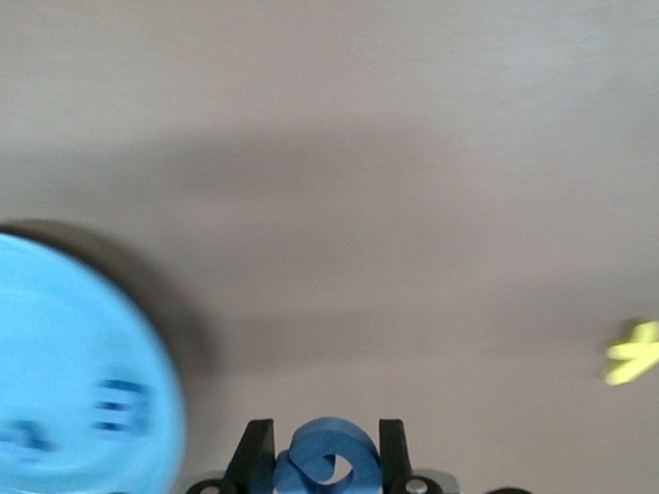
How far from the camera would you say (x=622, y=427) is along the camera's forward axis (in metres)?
0.275

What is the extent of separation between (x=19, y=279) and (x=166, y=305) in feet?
0.262

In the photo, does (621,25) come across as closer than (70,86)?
Yes

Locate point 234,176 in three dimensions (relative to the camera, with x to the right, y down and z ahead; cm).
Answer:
(-4.8, -3.6, 26.2)

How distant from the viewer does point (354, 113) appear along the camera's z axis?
24.8cm

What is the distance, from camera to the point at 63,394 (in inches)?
11.81

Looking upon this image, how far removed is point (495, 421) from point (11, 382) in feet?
0.921

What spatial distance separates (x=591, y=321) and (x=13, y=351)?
1.055 ft

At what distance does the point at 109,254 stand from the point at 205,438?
12.1 centimetres

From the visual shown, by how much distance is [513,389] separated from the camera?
276 mm

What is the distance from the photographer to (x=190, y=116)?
0.844 feet

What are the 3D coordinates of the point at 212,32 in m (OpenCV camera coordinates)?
(-0.055, -0.102, 0.246)

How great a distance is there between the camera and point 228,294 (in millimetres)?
279

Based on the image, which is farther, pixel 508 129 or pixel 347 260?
pixel 347 260

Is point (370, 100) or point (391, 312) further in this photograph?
point (391, 312)

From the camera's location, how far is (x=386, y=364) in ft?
0.918

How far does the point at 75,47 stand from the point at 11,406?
0.208 metres

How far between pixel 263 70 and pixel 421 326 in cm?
15.3

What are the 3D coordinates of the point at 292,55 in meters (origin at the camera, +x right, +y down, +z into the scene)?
(-0.017, -0.091, 0.245)

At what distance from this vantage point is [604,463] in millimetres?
281

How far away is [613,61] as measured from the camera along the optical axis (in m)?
0.229
